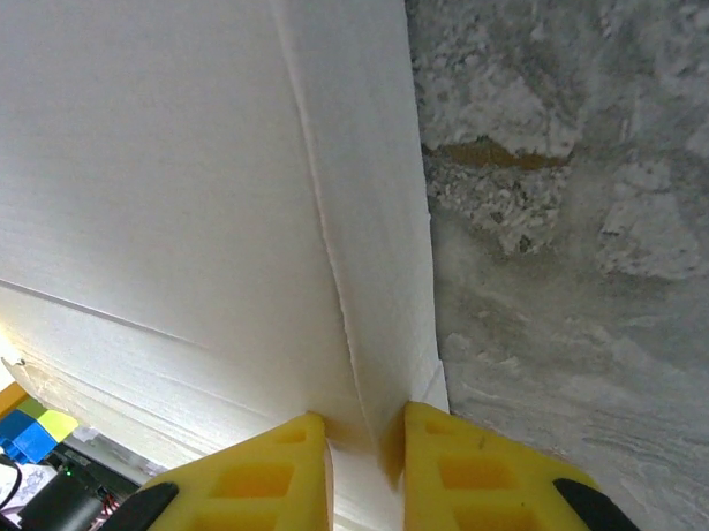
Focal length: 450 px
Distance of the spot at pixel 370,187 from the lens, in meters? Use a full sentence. The range from the camera to the spot at pixel 370,187 is 0.072 meters.
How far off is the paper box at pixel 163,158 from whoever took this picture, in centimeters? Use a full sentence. Seen from the camera, the paper box at pixel 163,158 lies at a depth of 8.1 centimeters.
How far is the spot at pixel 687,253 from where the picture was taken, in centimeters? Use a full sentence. From where the picture was taken, the spot at pixel 687,253 is about 6.5 centimeters away.
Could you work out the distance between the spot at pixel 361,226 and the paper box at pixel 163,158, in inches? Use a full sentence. The distance of the spot at pixel 361,226 from the paper box at pixel 163,158 is about 1.5 inches.
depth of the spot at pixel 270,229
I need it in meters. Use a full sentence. Seen from the camera, the spot at pixel 270,229 lies at a depth of 0.077 meters.
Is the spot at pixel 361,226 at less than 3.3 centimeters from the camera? no
